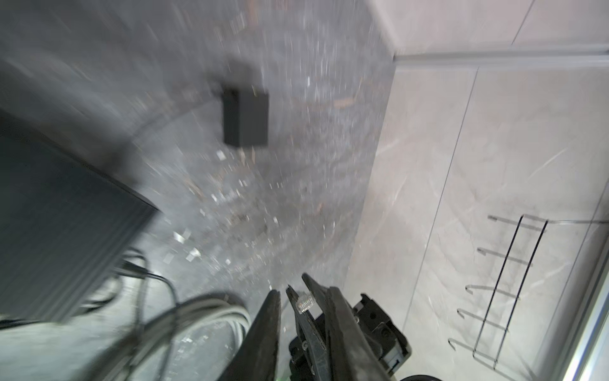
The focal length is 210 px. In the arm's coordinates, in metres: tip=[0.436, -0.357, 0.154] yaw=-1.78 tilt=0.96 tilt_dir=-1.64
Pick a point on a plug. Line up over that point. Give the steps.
Plug: pixel (304, 302)
Going straight down, the gripper lands at: (158, 213)
Error right in the picture ~ 0.046 m
Error up in the picture ~ -0.061 m
Picture right, in the arm's axes = (cos(yaw), sin(yaw)) = (cos(-1.78), sin(-1.78)) = (-0.208, -0.978)
Picture up, in the arm's axes = (-sin(yaw), cos(yaw)) = (0.978, -0.208)
Move = error right * picture right + error up * picture up = 0.046 * (-0.208, -0.978) + (-0.061) * (0.978, -0.208) = (-0.069, -0.032) m
Target = tip + move = (0.436, -0.357) + (-0.069, -0.032) = (0.367, -0.389) m
Length of the move = sqrt((-0.069)**2 + (-0.032)**2) = 0.076 m
Already lined up (within 0.02 m)? 0.076 >= 0.02, so no
